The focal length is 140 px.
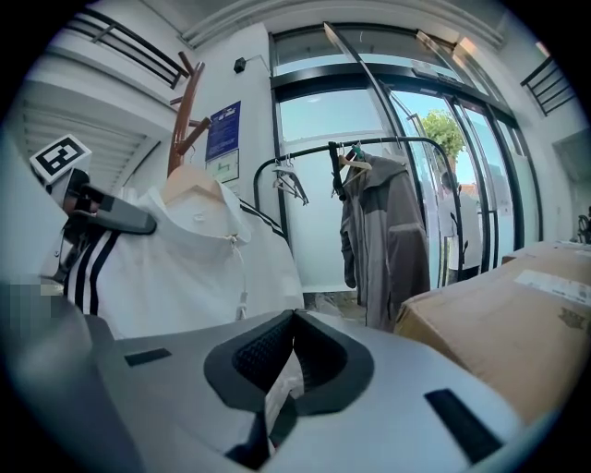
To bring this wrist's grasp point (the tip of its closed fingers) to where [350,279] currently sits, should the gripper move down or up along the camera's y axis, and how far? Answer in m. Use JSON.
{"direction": "down", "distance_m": 0.208}

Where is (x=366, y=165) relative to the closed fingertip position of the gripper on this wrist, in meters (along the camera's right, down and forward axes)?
(0.235, -0.290, 0.291)

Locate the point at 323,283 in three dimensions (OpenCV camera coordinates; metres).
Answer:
(0.209, 0.340, 1.019)

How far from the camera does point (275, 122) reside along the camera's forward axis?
0.96 meters

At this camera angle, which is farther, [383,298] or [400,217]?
[383,298]

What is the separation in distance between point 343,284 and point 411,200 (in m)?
0.79

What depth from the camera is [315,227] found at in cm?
99.9

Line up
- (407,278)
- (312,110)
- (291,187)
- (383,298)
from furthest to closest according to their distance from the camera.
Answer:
(312,110), (291,187), (383,298), (407,278)

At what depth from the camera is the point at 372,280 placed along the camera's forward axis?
54.8 cm

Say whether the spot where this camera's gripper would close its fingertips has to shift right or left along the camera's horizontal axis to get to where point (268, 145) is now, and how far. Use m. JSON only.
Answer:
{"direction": "left", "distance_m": 0.187}

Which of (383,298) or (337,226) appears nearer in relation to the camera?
(383,298)

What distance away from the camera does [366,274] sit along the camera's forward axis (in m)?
0.61

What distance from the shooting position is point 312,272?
40.62 inches

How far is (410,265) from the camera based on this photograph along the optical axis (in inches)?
13.27

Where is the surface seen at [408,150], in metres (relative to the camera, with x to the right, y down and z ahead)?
(0.841, -0.660, 0.769)

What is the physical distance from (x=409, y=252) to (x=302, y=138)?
1.16m

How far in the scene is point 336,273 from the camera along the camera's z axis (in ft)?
3.25

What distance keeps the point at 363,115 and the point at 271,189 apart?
1059mm

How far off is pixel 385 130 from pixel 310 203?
35.53 inches

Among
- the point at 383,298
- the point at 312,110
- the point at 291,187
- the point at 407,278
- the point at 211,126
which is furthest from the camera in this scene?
the point at 312,110

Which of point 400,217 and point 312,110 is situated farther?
point 312,110

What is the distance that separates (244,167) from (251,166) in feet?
0.16

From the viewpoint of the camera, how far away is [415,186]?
772 millimetres

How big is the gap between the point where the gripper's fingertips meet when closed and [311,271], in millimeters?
954

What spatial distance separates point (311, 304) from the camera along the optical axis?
1.30m

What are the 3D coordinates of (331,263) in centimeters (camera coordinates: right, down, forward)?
(25.6, 18.6, 99.5)

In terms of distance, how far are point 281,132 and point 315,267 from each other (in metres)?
1.15
